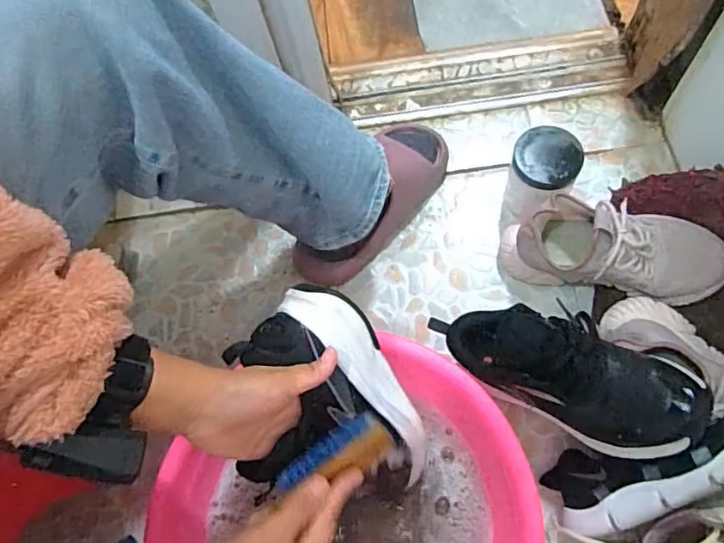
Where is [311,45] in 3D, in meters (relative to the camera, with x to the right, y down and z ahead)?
(-0.060, -0.270, 0.658)

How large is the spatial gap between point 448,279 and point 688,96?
38.4cm

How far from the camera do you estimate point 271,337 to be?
474mm

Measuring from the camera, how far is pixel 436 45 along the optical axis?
0.859 meters

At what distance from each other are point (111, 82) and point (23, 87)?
5.1 cm

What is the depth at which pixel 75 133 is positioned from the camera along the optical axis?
0.372m

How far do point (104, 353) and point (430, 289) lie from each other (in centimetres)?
42.8

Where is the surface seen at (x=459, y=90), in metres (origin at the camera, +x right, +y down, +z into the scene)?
(0.144, -0.266, 0.796)

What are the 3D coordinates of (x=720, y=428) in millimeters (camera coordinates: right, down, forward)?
(336, 147, 492)

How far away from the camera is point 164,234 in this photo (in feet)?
2.549

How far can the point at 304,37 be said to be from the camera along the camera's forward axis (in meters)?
0.649

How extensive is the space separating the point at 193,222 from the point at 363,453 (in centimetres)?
45.5

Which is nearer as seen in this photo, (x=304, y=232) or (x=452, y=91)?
(x=304, y=232)

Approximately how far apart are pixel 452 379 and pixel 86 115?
380 mm

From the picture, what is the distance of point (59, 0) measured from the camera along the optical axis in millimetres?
329

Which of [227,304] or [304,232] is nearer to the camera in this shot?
[304,232]

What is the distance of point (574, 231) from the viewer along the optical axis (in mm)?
651

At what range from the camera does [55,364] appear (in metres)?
0.344

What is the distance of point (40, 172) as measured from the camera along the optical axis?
0.366 metres

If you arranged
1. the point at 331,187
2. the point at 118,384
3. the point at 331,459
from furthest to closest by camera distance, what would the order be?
the point at 331,187
the point at 331,459
the point at 118,384

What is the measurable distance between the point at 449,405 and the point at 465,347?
0.063 meters

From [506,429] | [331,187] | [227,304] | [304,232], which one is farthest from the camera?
[227,304]

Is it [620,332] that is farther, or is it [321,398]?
[620,332]
